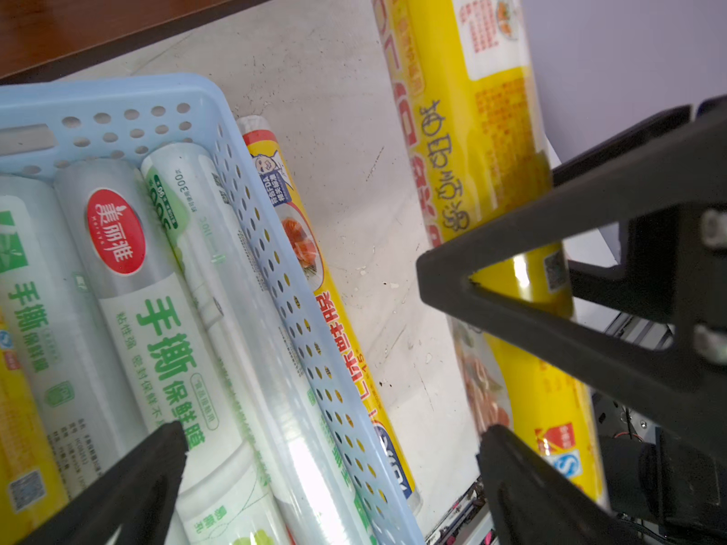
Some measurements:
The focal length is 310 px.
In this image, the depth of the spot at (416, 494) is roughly 22.7 cm.
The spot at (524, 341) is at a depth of 8.9 cm.
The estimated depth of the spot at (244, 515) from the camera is 16.5 cm.
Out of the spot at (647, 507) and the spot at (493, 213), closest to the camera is the spot at (493, 213).
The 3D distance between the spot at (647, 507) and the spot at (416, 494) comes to 21.4 cm.
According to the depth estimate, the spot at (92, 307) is 16.3 cm from the camera.
